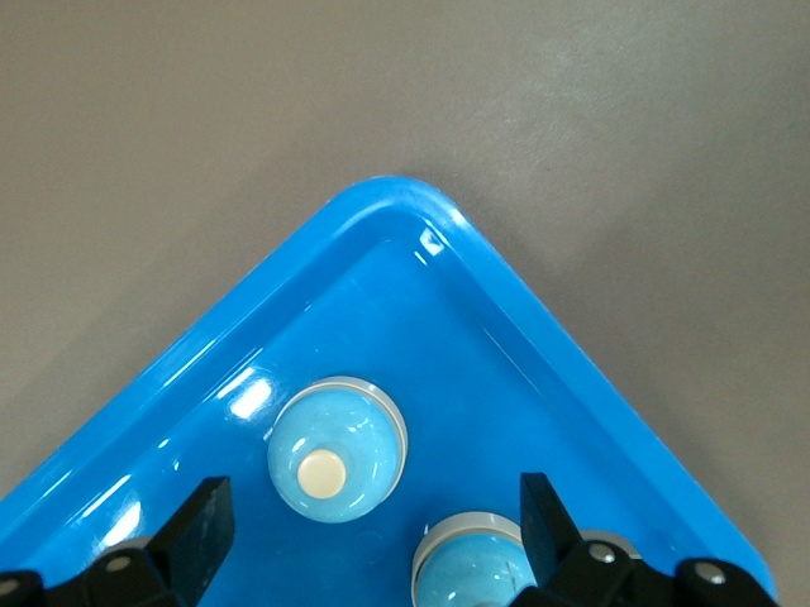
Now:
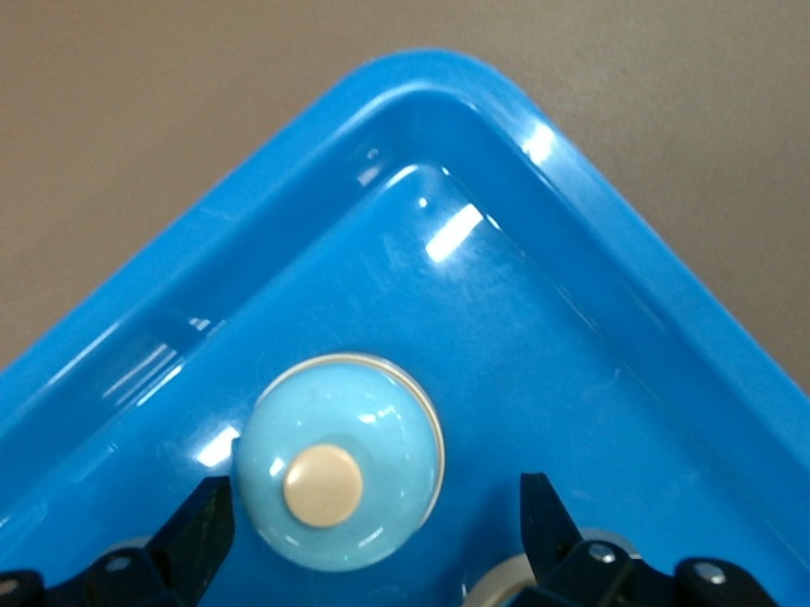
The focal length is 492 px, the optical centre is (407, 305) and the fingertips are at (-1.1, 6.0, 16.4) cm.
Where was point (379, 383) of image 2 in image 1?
[359, 404]
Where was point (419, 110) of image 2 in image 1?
[388, 216]
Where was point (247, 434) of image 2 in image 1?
[273, 436]
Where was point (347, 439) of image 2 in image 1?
[337, 444]
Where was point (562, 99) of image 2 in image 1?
[500, 189]
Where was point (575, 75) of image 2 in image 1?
[510, 170]
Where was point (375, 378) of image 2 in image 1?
[357, 401]
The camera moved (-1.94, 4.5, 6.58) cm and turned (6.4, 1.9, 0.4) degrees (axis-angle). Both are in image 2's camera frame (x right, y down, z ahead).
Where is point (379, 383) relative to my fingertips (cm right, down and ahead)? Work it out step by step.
Same point in image 1: (359, 404)
Lens distortion: small
With the camera's turn undone = (359, 404) rotated by (-6.4, -1.9, -0.4) degrees = (342, 464)
Shift in y = 464 - 383 = 81 px
Pixels from centre = 464 - 305 = 159 px
Depth = (focal length * move down - pixels from centre * move ahead) / shift = (492 * 4.5 - 159 * 6.58) / 81 = (2214 - 1046.22) / 81 = 1167.78 / 81 = 14.4 cm
Right of the camera = (x - centre x) * depth / focal length = (379 - 407) * 14.4 / 492 = -0.8 cm
Down from the camera = (y - centre y) * depth / focal length = (383 - 305) * 14.4 / 492 = 2.3 cm
From the fingertips = (right, down, depth) - fingertips = (-0.8, 2.3, 14.4) - (-1.1, 6.0, 16.4) = (0.3, -3.7, -2.0) cm
Is that point where the fingertips would close? no
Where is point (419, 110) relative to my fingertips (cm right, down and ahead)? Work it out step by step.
Same point in image 1: (388, 216)
Lens distortion: small
With the camera's turn undone = (388, 216) rotated by (-6.4, -1.9, -0.4) degrees = (372, 272)
Shift in y = 272 - 110 = 162 px
Pixels from centre = 272 - 305 = -33 px
Depth = (focal length * move down - pixels from centre * move ahead) / shift = (492 * 4.5 - (-33) * 6.58) / 162 = (2214 - (-217.14)) / 162 = 2431.14 / 162 = 15.0 cm
Right of the camera = (x - centre x) * depth / focal length = (419 - 407) * 15.0 / 492 = 0.4 cm
Down from the camera = (y - centre y) * depth / focal length = (110 - 305) * 15.0 / 492 = -5.9 cm
From the fingertips = (right, down, depth) - fingertips = (0.4, -5.9, 15.0) - (-1.1, 6.0, 16.4) = (1.5, -11.9, -1.4) cm
Is that point where the fingertips would close? no
